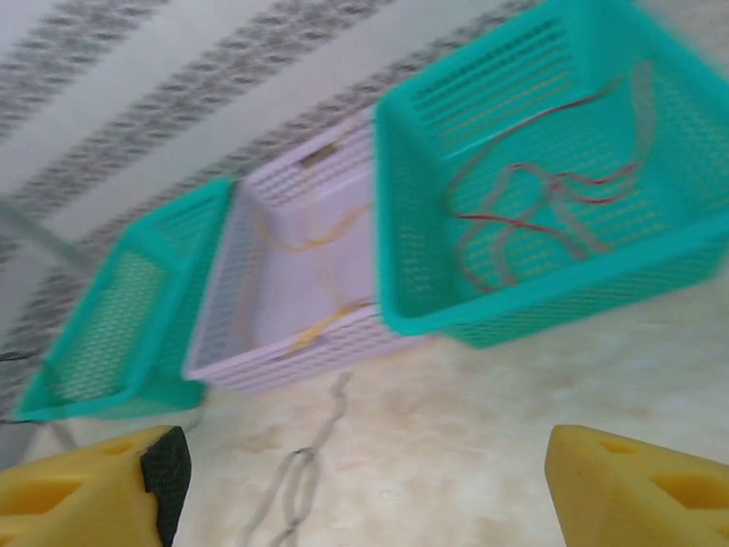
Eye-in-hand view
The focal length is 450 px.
Quick one: depth of point 235,209? 62.3cm
Does point 329,275 lie beyond 30cm of the camera? yep
In this picture, how far from the camera is point 406,403? 39.5cm
What distance is point 35,187 from the camera at? 79.0cm
Tell me the distance between the camera and point 478,512. 31.2cm
I'd like the distance from the camera to point 426,390. 39.2cm
camera to point 529,399 distance pls 34.0cm
